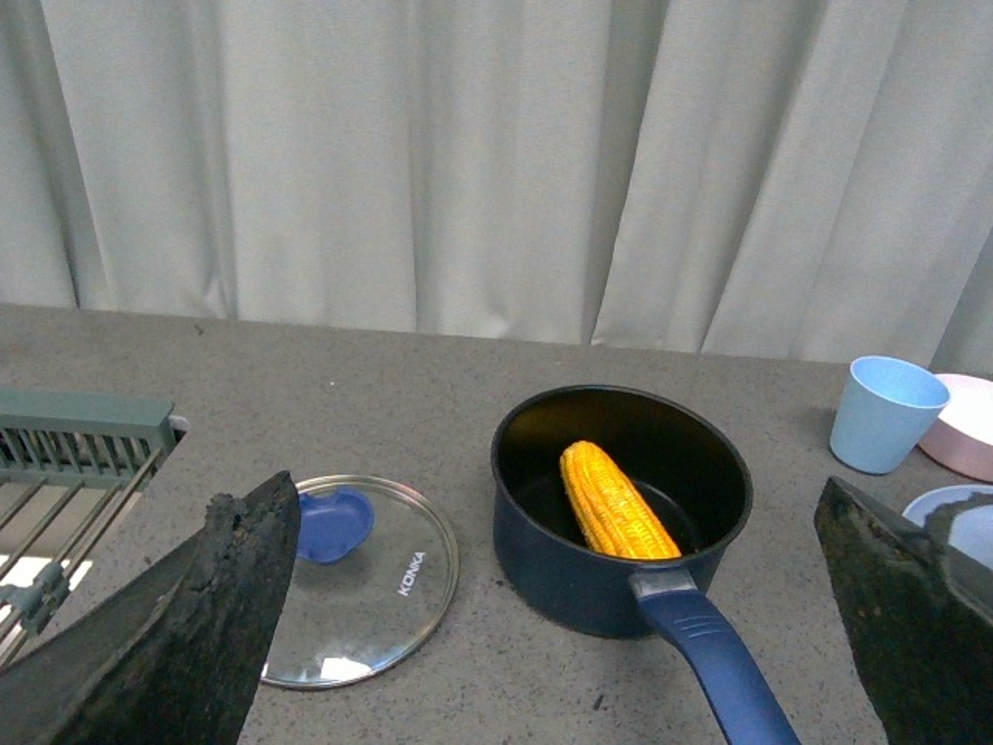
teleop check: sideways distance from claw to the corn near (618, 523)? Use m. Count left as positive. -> -0.068
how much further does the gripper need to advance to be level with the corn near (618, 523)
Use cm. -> 21.9
